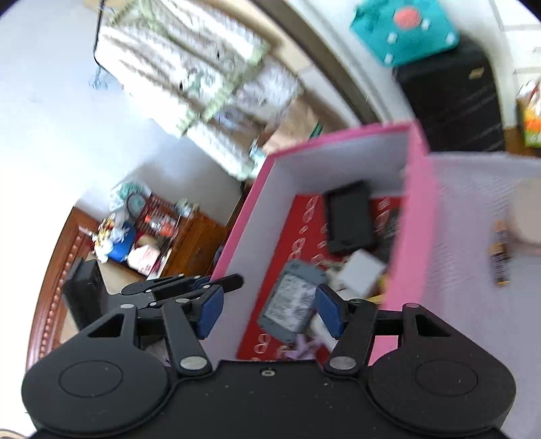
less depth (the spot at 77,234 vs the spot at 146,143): spot at 77,234
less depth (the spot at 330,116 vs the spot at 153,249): spot at 153,249
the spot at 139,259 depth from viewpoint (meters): 1.107
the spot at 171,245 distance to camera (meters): 1.142
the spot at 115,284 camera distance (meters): 1.166
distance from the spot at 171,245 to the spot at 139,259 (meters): 0.181
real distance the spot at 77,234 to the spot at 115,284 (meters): 0.345
